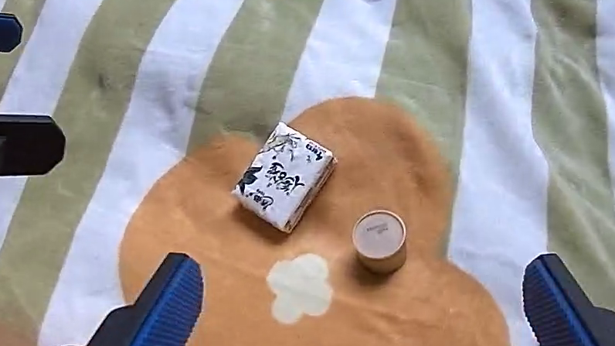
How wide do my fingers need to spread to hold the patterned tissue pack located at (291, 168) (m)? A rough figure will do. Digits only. 0.05
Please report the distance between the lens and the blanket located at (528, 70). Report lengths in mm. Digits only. 391
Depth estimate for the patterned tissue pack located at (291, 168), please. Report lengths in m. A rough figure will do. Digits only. 0.32
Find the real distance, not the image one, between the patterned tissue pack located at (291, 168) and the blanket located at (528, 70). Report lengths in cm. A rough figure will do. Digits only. 22
